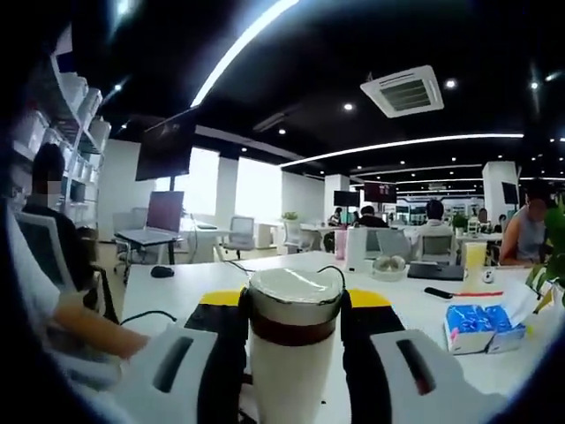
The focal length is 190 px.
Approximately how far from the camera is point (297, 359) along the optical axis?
80 millimetres

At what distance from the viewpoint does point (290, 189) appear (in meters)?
6.278

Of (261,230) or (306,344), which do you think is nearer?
(306,344)

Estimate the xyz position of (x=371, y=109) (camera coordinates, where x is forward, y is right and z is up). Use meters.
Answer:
(2.782, 1.395, 1.696)

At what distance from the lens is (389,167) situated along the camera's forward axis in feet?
16.651

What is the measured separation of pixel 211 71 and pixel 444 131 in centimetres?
423.7

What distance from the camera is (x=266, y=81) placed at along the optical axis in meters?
2.390

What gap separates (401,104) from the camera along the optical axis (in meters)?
1.974

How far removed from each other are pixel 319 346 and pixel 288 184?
6230mm

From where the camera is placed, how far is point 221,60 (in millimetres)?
1469

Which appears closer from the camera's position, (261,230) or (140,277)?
(140,277)

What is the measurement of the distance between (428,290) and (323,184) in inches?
257.40

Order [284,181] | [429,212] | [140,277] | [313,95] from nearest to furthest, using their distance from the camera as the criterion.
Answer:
1. [140,277]
2. [429,212]
3. [313,95]
4. [284,181]

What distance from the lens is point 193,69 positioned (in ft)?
6.096

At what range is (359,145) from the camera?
4.318m

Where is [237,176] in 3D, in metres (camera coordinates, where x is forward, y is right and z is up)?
(5.176, -1.595, 0.851)

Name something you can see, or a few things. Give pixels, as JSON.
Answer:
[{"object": "cup lid", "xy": [294, 296]}, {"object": "blue tissue pack", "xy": [481, 328]}]

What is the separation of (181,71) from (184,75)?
0.091m
